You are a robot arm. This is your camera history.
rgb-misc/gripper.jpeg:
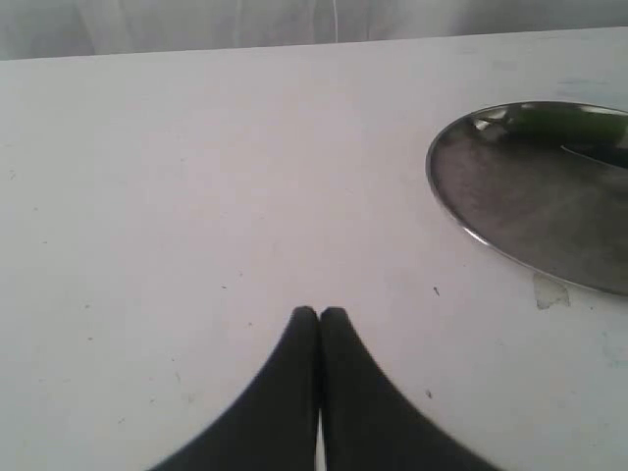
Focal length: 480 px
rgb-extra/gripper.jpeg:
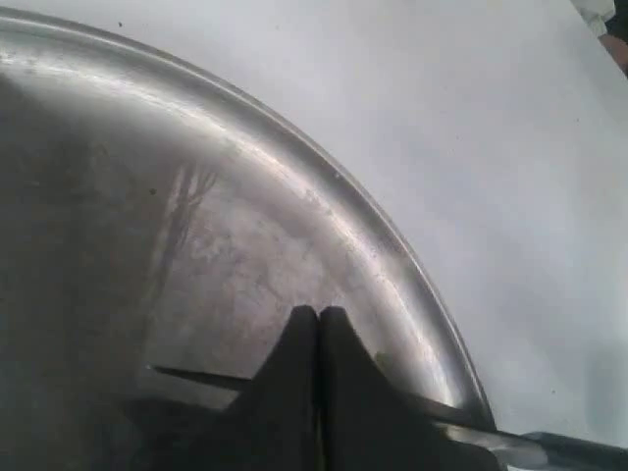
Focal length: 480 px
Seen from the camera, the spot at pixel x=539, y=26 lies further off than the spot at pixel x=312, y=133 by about 242 mm.
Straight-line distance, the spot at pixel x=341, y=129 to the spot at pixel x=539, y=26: 330 mm.
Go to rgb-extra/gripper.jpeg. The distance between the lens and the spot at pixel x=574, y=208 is 335 mm.
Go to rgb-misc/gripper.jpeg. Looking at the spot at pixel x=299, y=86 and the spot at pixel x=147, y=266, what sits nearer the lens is the spot at pixel x=147, y=266.
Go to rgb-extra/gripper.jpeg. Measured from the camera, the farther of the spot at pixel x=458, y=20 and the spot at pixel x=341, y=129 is the spot at pixel x=458, y=20.
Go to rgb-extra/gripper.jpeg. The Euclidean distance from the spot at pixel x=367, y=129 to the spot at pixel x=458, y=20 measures 172 mm.
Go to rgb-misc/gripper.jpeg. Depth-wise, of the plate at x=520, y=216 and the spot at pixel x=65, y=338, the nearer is the spot at pixel x=65, y=338.
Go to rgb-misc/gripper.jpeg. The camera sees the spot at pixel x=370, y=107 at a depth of 533 mm.
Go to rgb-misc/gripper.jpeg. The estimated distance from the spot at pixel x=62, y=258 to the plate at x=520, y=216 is 332 mm.
